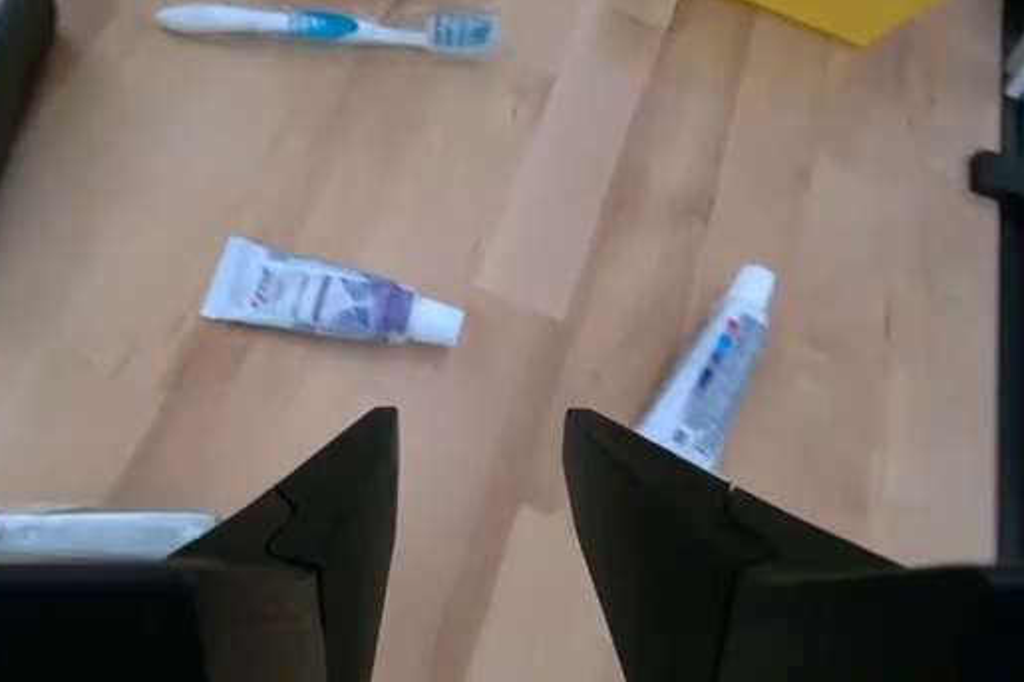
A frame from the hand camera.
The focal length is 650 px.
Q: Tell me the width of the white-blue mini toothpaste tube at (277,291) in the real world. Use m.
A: about 0.027 m
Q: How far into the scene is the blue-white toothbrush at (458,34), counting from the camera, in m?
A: about 0.305 m
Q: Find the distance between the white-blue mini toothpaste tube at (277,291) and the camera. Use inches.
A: about 9.8 in
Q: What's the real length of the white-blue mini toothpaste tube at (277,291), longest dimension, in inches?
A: about 4.0 in
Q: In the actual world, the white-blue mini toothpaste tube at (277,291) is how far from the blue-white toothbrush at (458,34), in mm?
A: about 155 mm
